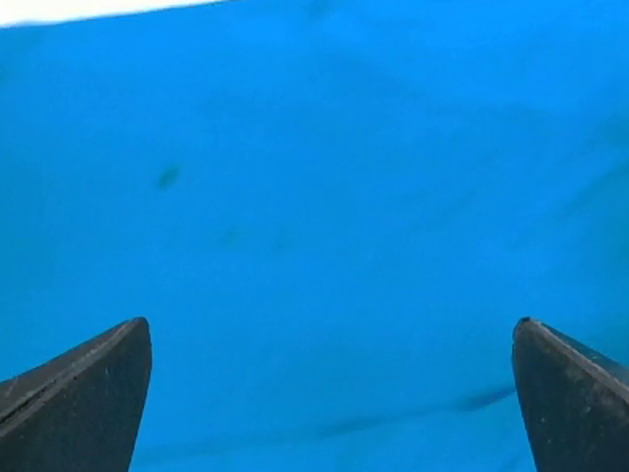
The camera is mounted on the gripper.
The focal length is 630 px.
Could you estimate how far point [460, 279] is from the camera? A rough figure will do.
About 31 centimetres.

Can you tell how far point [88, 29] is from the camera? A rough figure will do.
About 34 centimetres.

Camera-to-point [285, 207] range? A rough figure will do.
About 33 centimetres.

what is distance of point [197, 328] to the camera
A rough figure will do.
About 34 centimetres.

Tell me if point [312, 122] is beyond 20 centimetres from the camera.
Yes.

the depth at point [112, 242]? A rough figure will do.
About 35 centimetres.

